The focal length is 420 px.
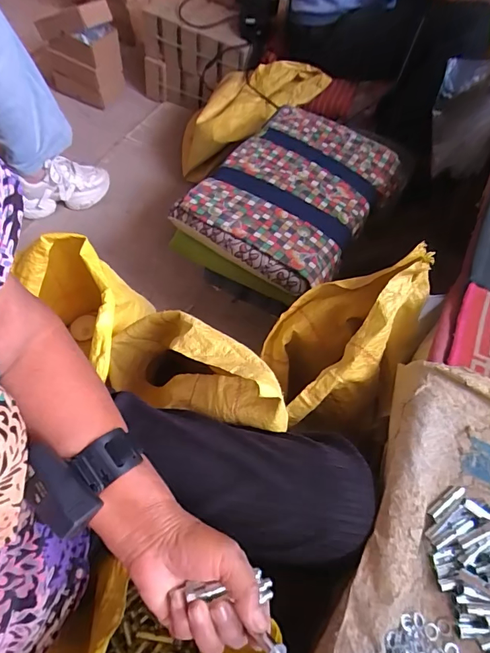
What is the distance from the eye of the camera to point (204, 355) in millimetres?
502

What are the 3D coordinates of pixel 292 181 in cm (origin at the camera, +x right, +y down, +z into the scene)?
(9.4, -28.4, 81.9)

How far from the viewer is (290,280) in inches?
28.51

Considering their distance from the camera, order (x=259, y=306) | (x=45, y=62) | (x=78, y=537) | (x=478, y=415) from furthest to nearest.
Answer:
(x=45, y=62)
(x=259, y=306)
(x=478, y=415)
(x=78, y=537)

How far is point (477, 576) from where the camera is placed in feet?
1.145

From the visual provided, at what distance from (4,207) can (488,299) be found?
516 millimetres

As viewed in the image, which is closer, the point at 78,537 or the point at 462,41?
the point at 78,537

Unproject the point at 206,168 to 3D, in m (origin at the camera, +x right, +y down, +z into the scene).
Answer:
(-0.107, -0.438, 1.157)

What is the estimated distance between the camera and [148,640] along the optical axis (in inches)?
19.98

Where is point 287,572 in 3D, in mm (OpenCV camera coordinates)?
(50, 290, 491)

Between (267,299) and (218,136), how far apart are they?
53.9 centimetres

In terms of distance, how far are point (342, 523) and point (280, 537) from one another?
5.7 cm

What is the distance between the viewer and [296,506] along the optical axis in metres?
0.371

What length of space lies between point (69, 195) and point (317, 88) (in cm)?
70.5

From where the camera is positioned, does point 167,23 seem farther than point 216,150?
Yes

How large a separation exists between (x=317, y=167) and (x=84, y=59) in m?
0.923

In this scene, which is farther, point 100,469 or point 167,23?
point 167,23

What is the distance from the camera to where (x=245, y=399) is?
0.461 meters

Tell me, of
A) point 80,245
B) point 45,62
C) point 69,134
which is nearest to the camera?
point 80,245

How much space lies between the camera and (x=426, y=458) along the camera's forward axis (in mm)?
401

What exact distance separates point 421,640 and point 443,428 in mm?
181

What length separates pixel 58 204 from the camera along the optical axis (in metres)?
1.147

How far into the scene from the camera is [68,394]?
1.145 feet
